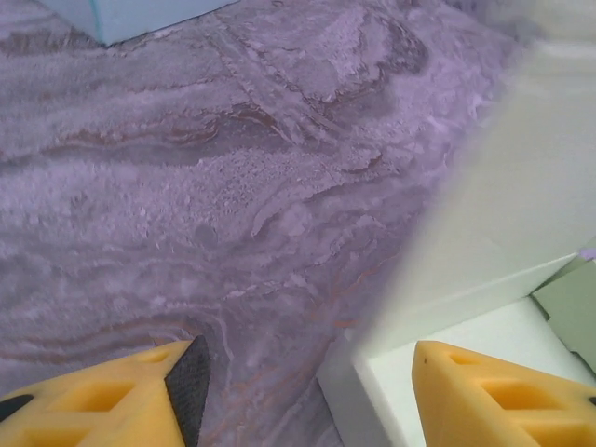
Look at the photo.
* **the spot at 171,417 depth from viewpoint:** 7 centimetres
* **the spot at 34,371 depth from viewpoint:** 13 centimetres
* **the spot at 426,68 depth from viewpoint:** 36 centimetres
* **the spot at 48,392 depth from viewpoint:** 6 centimetres
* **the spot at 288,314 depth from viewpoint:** 17 centimetres
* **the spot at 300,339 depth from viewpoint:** 17 centimetres
